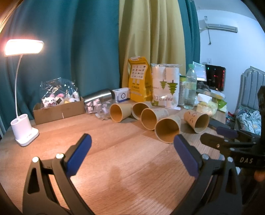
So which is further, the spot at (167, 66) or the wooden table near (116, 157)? the spot at (167, 66)
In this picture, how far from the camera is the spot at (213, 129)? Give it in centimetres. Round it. roughly 29 cm
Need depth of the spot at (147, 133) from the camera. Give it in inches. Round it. roughly 12 in
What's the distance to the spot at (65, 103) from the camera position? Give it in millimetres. roughly 371 mm
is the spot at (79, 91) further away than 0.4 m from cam yes
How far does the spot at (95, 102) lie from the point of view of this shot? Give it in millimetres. roughly 433 mm
